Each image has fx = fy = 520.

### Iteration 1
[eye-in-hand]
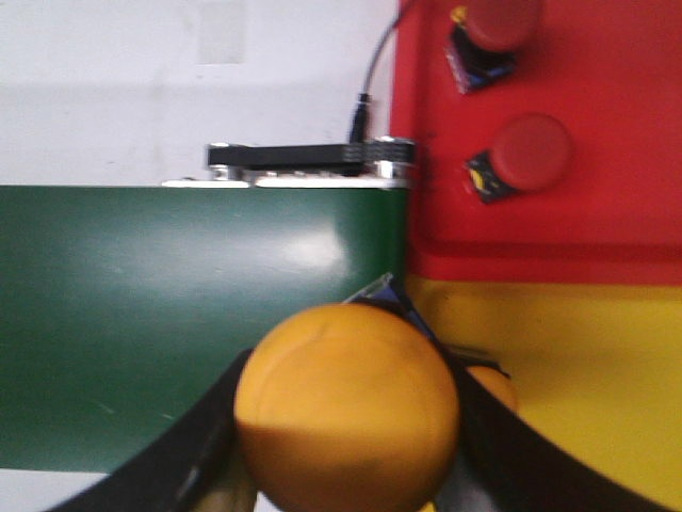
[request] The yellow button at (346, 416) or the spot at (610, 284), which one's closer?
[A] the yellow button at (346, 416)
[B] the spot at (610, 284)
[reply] A
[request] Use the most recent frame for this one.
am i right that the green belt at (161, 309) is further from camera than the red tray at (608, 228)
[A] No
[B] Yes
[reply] A
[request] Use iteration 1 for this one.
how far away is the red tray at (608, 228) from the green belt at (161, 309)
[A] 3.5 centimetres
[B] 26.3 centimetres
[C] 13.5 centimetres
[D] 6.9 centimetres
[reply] B

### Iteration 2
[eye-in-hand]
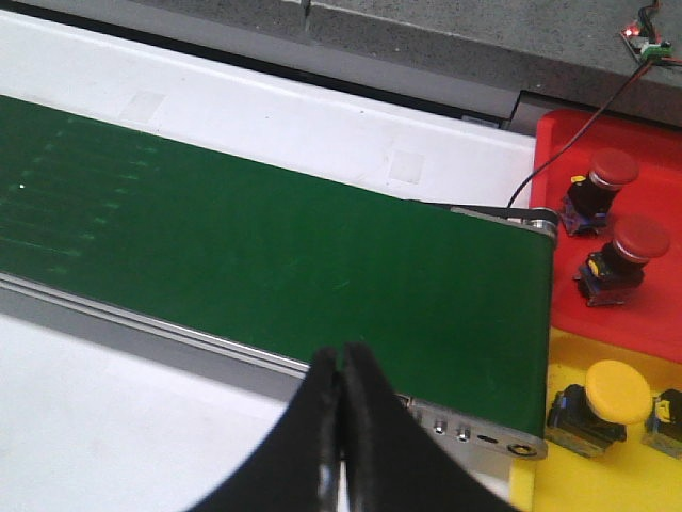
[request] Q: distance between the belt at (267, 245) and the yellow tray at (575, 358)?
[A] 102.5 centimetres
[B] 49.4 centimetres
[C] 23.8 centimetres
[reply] C
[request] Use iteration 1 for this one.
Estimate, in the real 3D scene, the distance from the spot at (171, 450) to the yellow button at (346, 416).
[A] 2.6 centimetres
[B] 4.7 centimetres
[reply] A
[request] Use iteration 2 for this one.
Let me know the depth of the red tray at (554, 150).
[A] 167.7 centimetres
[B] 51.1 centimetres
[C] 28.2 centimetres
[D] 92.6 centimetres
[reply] B
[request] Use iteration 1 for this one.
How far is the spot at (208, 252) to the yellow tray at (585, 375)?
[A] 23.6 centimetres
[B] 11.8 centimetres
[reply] A
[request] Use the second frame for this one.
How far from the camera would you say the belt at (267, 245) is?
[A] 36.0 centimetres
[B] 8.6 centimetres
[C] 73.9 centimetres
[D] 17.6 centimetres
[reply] A
